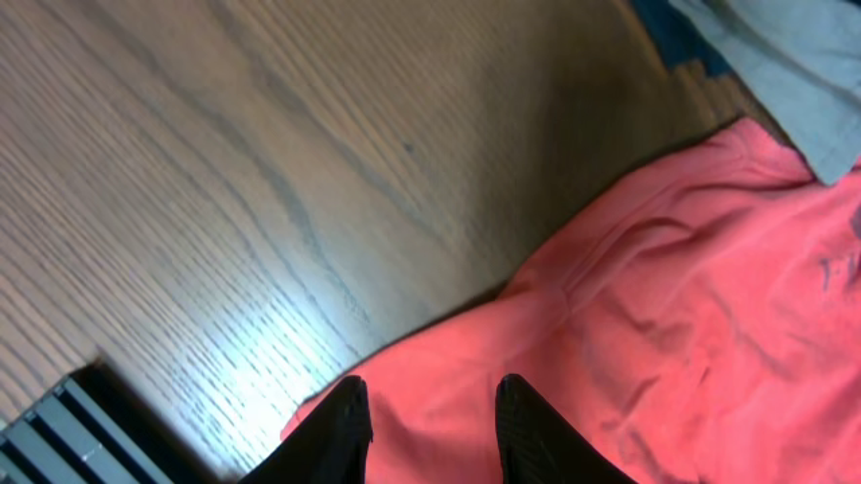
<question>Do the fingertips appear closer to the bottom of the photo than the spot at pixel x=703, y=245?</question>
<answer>Yes</answer>
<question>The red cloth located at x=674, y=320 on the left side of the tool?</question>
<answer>No</answer>
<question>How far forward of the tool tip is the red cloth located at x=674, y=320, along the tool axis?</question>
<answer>162 millimeters</answer>
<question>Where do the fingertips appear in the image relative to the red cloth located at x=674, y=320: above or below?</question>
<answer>Below</answer>
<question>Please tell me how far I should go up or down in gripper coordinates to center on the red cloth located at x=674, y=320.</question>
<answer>Down 98 millimeters</answer>
